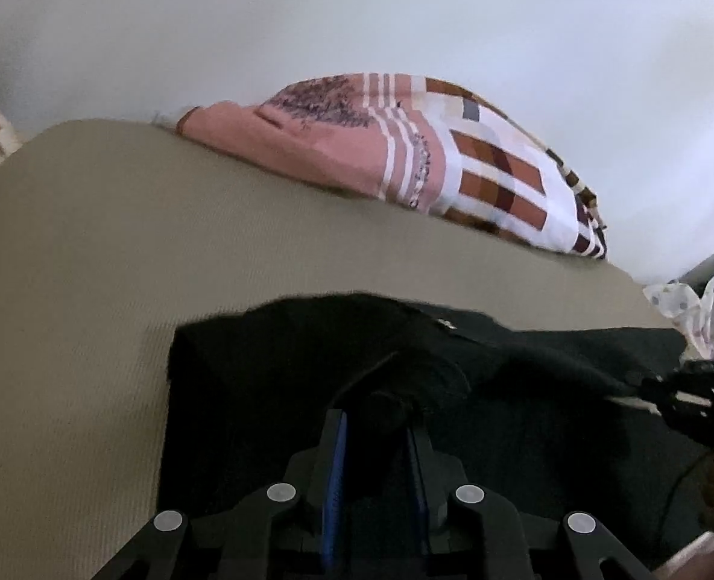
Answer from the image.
Prompt: What's the additional depth of point 464,114 compared with the black pants seen at 523,436? Measure in centimetres. Round it. Tell me briefly.
Response: Something like 34cm.

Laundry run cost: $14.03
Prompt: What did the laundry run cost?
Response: $14.03

Prompt: What is the depth value of point 209,305? Measure in centimetres. Round it. Tell me briefly.
Response: 26cm from the camera.

Prompt: Depth of point 402,223 from the viewer? Measure in centimetres. Round it. Tell me briefly.
Response: About 44cm from the camera.

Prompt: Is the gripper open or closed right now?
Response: The gripper is partly open, with a gap between its two fingers.

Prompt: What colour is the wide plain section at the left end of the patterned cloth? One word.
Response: Pink

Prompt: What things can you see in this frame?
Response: A dark garment, a folded patterned cloth, a ribbed surface under them, a pale wall and gripper parts are in view.

